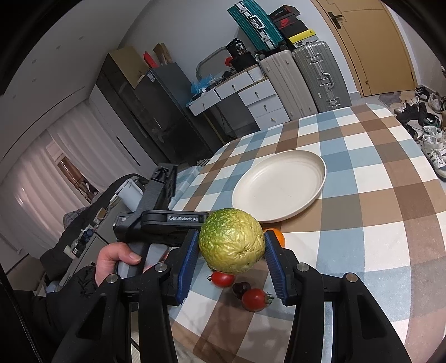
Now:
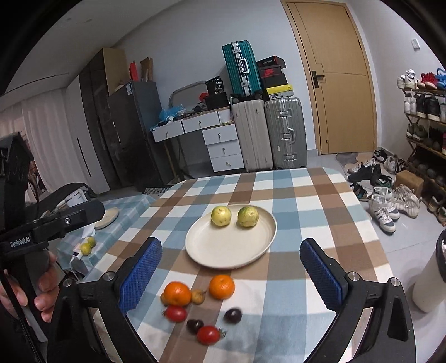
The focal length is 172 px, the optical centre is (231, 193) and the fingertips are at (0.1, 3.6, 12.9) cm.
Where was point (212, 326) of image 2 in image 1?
[260, 289]
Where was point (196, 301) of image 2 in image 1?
[244, 262]
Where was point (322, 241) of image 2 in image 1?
[378, 182]
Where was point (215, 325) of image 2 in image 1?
[263, 288]
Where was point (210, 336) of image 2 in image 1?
[256, 300]
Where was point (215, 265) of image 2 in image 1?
[264, 219]
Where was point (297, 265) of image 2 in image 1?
[353, 211]
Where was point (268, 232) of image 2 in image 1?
[318, 176]
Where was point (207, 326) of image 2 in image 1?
[254, 289]
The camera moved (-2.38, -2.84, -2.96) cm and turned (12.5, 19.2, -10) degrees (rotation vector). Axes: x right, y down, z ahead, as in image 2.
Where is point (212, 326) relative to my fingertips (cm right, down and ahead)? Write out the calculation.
In image 1: (260, 289)
Lens distortion: too large to triangulate
Estimated depth ≈ 19.1 cm
Right of the camera ≈ -2.6 cm
Down from the camera ≈ 19.2 cm
From the fingertips = (right, down, depth) − fingertips = (-2.6, 19.2, 19.1) − (0.1, 3.6, 12.9) = (-2.7, 15.6, 6.2) cm
If I closed now, would that point be between the fingertips? no
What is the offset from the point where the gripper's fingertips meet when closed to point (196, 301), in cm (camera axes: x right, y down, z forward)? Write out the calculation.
In image 1: (244, 262)
Lens distortion: too large to triangulate
Estimated depth ≈ 24.1 cm
Right of the camera ≈ -5.8 cm
Down from the camera ≈ 18.2 cm
From the fingertips = (right, down, depth) − fingertips = (-5.8, 18.2, 24.1) − (0.1, 3.6, 12.9) = (-5.9, 14.6, 11.2) cm
If I closed now, would that point be between the fingertips? no
